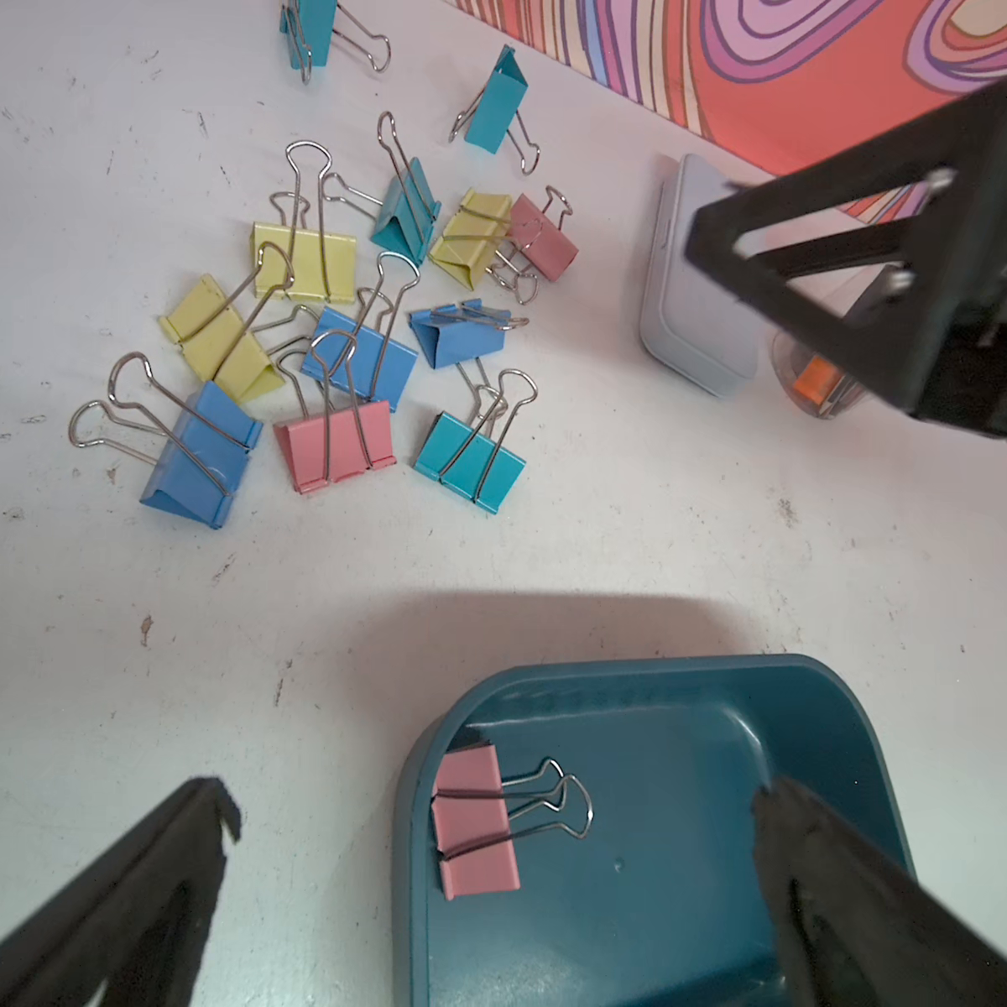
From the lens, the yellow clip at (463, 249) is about 33.7 cm away.
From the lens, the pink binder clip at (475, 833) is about 22.4 cm away.
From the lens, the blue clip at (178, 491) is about 22.6 cm away.
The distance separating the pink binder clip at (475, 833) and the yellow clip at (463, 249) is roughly 28.7 cm.
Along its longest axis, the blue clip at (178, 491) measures 5.3 cm.
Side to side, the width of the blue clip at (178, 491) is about 3.3 cm.
